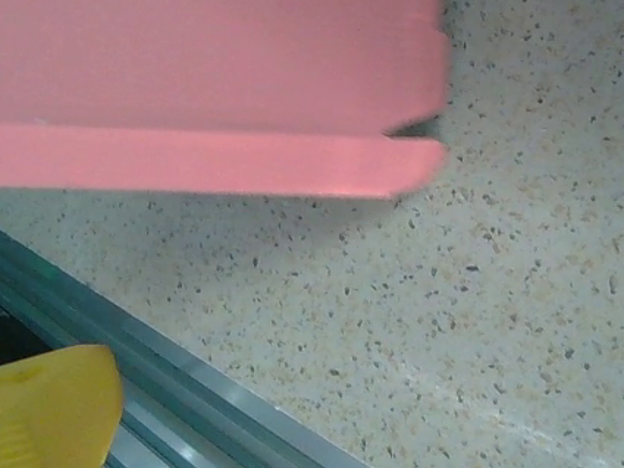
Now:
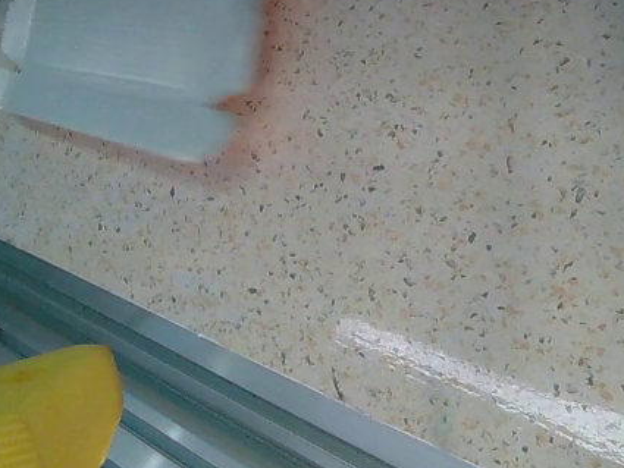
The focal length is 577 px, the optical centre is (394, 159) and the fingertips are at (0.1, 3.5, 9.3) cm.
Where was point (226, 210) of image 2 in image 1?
[311, 288]
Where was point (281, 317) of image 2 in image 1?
[363, 403]
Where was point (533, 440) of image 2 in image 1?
out of view
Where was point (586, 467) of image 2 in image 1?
out of view
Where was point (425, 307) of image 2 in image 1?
[515, 417]
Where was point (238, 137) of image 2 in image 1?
[325, 217]
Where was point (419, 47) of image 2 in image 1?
[520, 152]
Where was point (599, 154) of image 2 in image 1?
out of view
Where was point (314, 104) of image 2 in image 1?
[407, 195]
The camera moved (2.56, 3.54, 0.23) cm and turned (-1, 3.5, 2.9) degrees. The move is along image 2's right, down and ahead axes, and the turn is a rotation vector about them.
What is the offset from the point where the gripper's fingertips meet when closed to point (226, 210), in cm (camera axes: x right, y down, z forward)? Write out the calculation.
In image 1: (311, 288)
Lens distortion: small
Corrected for the turn = (311, 288) rotated by (1, -3.5, -2.9) degrees = (282, 284)
Disparity in y = 284 - 210 = 74 px
Pixels from centre = 284 - 159 = 125 px
Depth = (focal length * move down - pixels from centre * move ahead) / disparity = (577 * 3.54 - 125 * 0.23) / 74 = (2042.58 - 28.75) / 74 = 2013.83 / 74 = 27.2 cm
Right of the camera = (x - centre x) * depth / focal length = (226 - 394) * 27.2 / 577 = -7.9 cm
Down from the camera = (y - centre y) * depth / focal length = (210 - 159) * 27.2 / 577 = 2.4 cm
Offset = (right, down, depth) - fingertips = (-7.9, 2.4, 27.2) - (0.1, 3.5, 9.3) = (-8.0, -1.1, 17.9) cm
Would closing now pinch that exact spot? no
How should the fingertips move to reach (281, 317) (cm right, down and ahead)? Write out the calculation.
In image 1: (363, 403)
Lens distortion: small
Corrected for the turn = (363, 403) rotated by (1, -3.5, -2.9) degrees = (340, 394)
Disparity in y = 394 - 317 = 77 px
Pixels from centre = 394 - 159 = 235 px
Depth = (focal length * move down - pixels from centre * move ahead) / disparity = (577 * 3.54 - 235 * 0.23) / 77 = (2042.58 - 54.05) / 77 = 1988.53 / 77 = 25.8 cm
Right of the camera = (x - centre x) * depth / focal length = (281 - 394) * 25.8 / 577 = -5.1 cm
Down from the camera = (y - centre y) * depth / focal length = (317 - 159) * 25.8 / 577 = 7.1 cm
Offset = (right, down, depth) - fingertips = (-5.1, 7.1, 25.8) - (0.1, 3.5, 9.3) = (-5.2, 3.6, 16.5) cm
Would closing now pinch that exact spot? no
